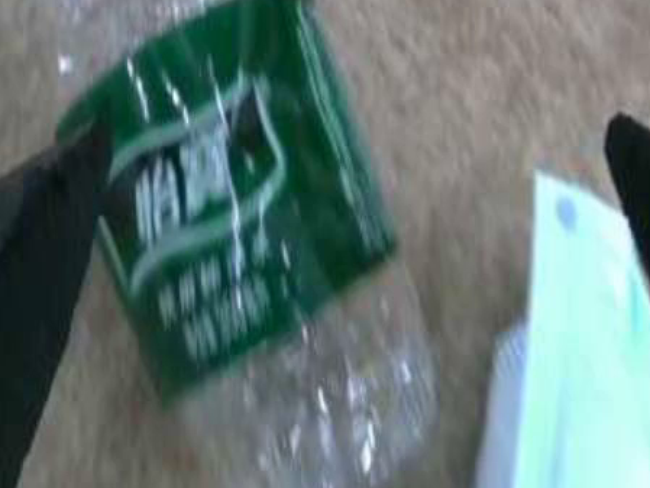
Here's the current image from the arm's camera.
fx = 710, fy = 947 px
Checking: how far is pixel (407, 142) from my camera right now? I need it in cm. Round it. 22 centimeters
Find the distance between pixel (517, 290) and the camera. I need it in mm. 230 millimeters
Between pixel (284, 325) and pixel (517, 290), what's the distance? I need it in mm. 106 millimeters
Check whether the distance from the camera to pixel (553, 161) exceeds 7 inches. yes
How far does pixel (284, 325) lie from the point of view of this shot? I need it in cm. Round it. 15 centimeters
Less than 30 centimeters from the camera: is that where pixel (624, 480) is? yes
